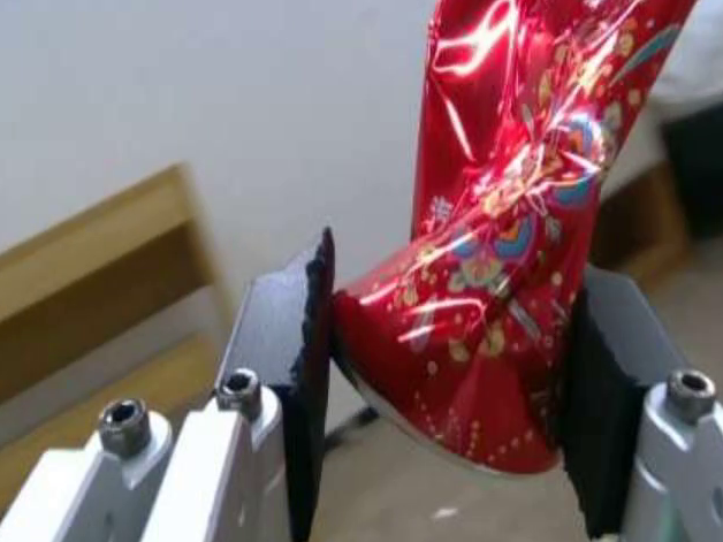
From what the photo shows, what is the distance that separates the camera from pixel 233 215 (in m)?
1.809

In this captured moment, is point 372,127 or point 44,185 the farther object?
point 372,127

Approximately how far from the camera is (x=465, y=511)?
114.4 cm

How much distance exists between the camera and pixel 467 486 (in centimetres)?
120.9

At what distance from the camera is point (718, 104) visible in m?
1.505

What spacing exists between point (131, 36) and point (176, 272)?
1.906ft

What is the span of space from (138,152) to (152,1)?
1.161 ft

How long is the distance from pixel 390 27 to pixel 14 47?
3.835ft

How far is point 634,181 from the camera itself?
173.2cm

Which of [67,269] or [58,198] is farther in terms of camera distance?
[58,198]

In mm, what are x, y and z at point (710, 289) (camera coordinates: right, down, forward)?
(872, 34, 1361)

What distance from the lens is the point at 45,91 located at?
164.8cm

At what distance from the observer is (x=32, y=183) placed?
1.632 meters

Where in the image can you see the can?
(518, 210)

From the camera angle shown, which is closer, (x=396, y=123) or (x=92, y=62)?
(x=92, y=62)

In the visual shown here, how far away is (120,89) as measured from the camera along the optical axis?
1710mm

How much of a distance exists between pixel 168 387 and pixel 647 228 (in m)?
1.424

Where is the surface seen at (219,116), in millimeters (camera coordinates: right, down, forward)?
(-450, -369, 1801)
